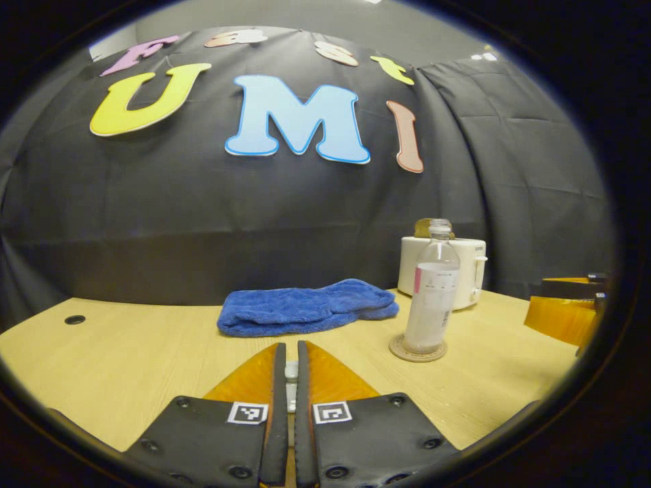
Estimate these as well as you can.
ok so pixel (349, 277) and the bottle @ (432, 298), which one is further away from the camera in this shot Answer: Between pixel (349, 277) and the bottle @ (432, 298), the one lying at greater depth is pixel (349, 277).
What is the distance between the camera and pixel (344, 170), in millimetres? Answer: The range from the camera to pixel (344, 170) is 546 mm.
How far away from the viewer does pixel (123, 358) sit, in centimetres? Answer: Pixel (123, 358) is at a depth of 16.1 cm.
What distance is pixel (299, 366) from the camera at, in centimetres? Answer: The depth of pixel (299, 366) is 10.1 cm.
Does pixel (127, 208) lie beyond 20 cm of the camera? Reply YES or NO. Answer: YES
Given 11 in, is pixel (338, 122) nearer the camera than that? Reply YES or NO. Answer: NO
